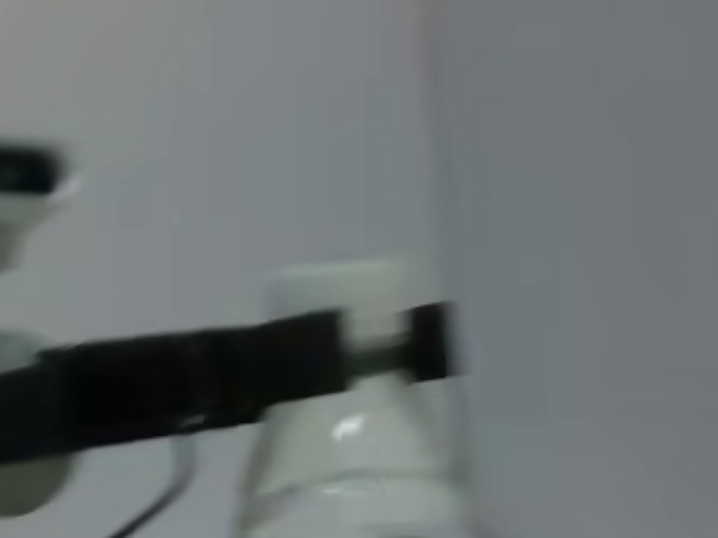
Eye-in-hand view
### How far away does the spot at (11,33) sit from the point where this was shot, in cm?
The camera is 78.2 cm from the spot at (11,33).

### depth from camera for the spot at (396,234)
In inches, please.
The depth is 35.8 in.

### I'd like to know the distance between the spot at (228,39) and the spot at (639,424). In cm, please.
Just about 35.2 cm.

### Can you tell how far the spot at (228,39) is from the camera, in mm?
That's 845 mm.

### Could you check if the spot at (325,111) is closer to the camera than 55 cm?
no

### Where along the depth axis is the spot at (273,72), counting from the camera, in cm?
Somewhere near 86.1 cm.

